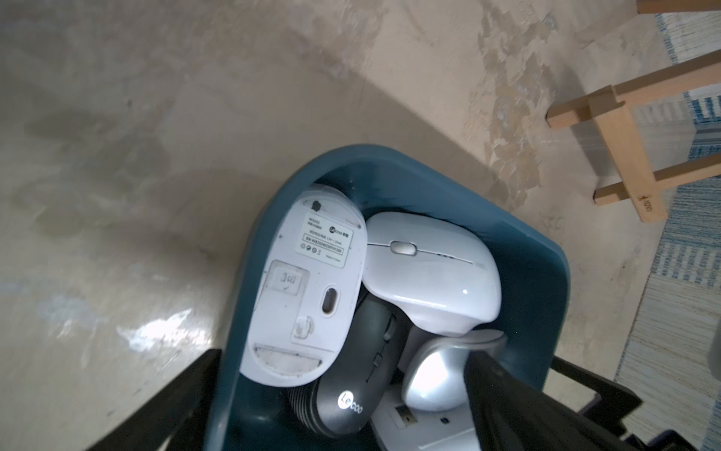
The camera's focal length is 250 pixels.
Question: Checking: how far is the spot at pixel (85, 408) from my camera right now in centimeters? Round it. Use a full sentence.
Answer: Looking through the camera, the spot at pixel (85, 408) is about 12 cm away.

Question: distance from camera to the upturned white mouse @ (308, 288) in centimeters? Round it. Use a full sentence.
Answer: From the lens, the upturned white mouse @ (308, 288) is about 12 cm away.

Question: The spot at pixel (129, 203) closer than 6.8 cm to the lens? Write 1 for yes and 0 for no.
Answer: 0

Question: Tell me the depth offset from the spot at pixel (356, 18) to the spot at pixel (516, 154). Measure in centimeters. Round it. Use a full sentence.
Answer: From the viewpoint, the spot at pixel (516, 154) is farther than the spot at pixel (356, 18) by approximately 9 cm.

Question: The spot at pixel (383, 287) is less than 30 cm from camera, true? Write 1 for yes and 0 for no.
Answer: 1

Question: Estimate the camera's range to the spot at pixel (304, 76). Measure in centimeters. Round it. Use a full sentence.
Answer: The camera is separated from the spot at pixel (304, 76) by 14 cm.

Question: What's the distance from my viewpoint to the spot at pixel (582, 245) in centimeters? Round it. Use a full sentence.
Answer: The camera sees the spot at pixel (582, 245) at a depth of 34 cm.

